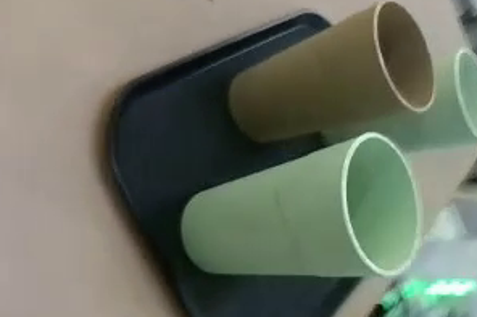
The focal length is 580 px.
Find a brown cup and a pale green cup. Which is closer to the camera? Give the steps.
Brown cup: at (360, 71), depth ≈ 39.1 cm
Pale green cup: at (331, 213), depth ≈ 32.7 cm
Comparison: 32.7 < 39.1
Closer to the camera: pale green cup
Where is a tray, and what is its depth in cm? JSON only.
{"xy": [178, 144], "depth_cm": 43.0}
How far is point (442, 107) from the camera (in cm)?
47.4
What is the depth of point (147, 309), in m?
0.398
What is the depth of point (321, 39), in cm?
41.1
